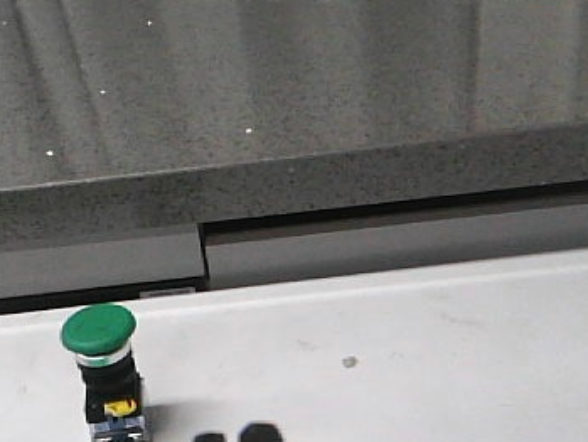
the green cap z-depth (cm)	41.9
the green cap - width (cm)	3.6
